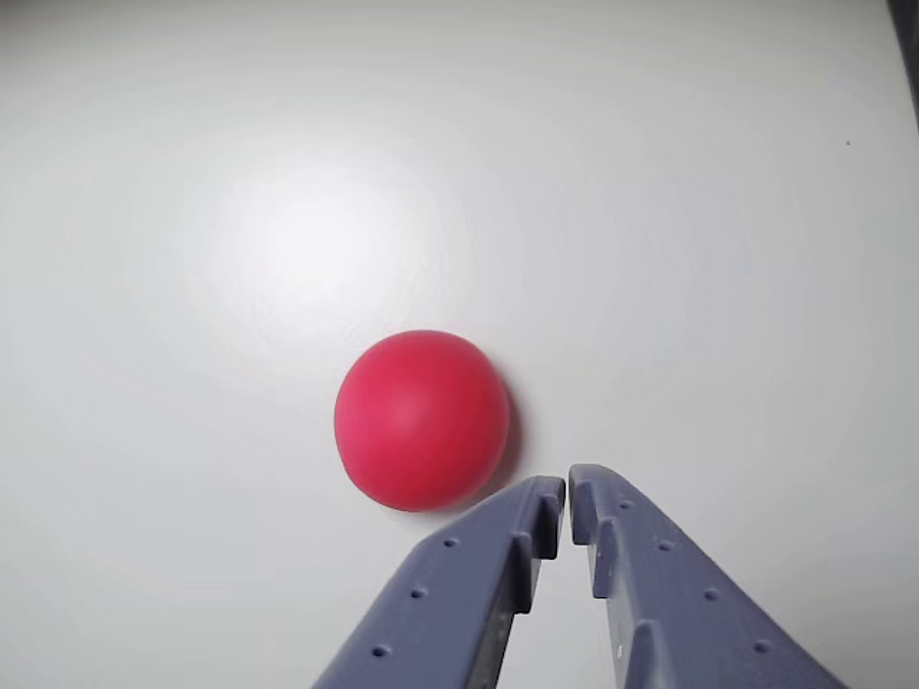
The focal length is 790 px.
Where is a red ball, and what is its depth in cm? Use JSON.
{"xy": [424, 419], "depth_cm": 23.4}
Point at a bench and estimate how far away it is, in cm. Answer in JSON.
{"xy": [289, 172], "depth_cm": 30.4}
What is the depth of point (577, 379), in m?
0.297
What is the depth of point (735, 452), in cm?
29.5
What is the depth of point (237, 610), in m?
0.285
